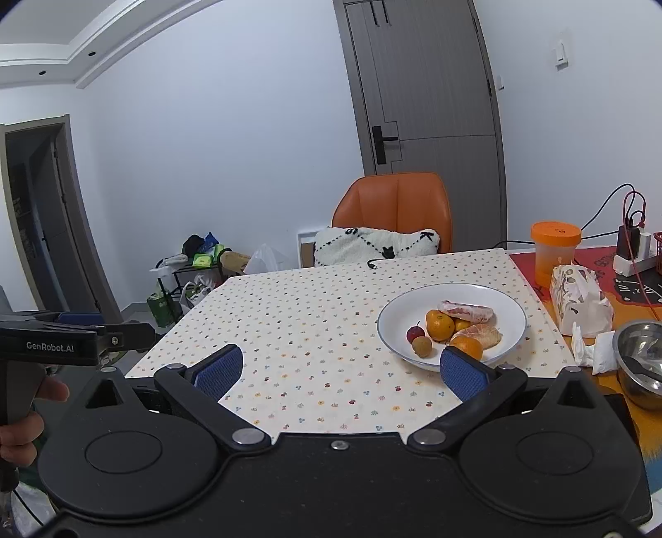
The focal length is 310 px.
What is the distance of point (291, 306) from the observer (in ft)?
1.95

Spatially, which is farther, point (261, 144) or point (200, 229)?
point (200, 229)

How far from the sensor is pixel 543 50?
79.7 centimetres

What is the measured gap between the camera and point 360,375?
0.38 m

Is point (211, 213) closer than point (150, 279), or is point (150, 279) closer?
point (211, 213)

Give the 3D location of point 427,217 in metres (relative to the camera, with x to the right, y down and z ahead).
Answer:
(0.307, -0.197, 1.043)

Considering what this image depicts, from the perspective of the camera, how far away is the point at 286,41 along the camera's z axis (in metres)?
1.53

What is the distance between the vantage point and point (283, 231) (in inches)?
79.82

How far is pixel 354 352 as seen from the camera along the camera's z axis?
42.6cm

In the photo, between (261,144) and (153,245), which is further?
(153,245)

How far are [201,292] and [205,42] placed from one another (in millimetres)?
1758

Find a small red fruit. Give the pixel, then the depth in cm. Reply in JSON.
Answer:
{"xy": [415, 333], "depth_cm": 40.3}

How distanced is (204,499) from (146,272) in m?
2.85

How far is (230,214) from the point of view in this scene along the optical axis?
6.675ft

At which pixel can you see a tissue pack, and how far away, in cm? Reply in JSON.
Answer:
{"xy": [579, 298], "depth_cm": 33.1}

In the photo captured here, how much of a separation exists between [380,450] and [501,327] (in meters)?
0.40

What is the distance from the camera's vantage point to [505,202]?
171.4 cm

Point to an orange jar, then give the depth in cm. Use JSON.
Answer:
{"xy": [555, 252], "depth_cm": 44.3}

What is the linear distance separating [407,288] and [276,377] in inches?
11.89

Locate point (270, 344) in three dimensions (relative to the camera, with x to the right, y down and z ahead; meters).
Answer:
(-0.111, 0.114, 0.480)
